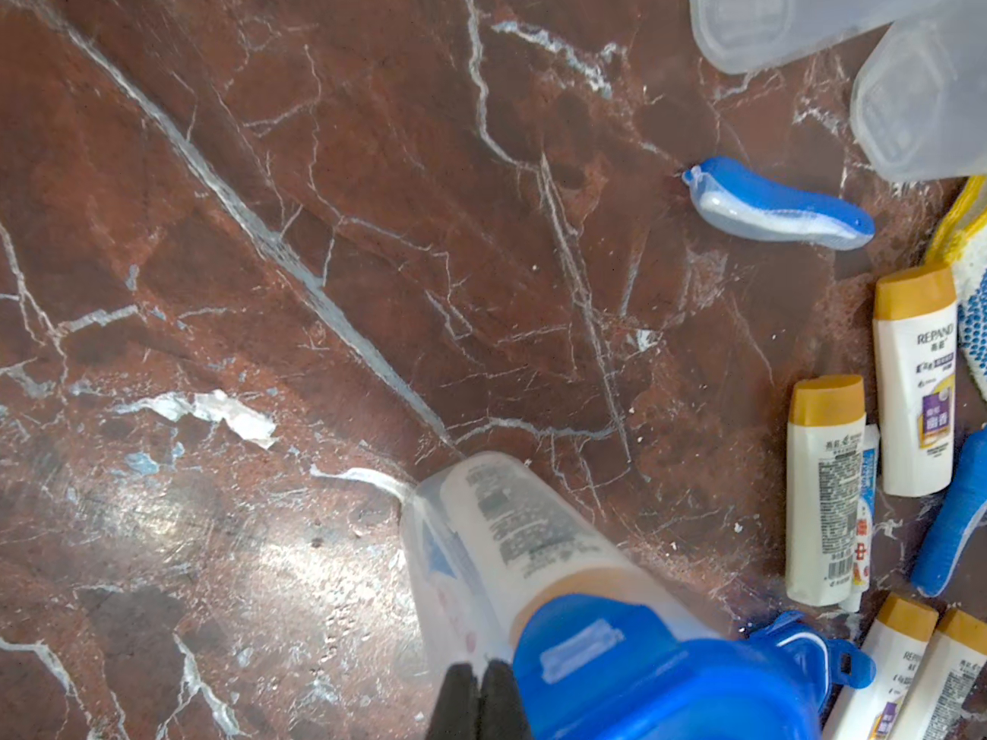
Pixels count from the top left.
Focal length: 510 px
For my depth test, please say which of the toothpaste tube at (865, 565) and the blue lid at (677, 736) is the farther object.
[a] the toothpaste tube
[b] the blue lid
[a]
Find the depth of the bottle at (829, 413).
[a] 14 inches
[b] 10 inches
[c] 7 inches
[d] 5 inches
[b]
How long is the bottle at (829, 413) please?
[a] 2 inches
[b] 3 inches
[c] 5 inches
[c]
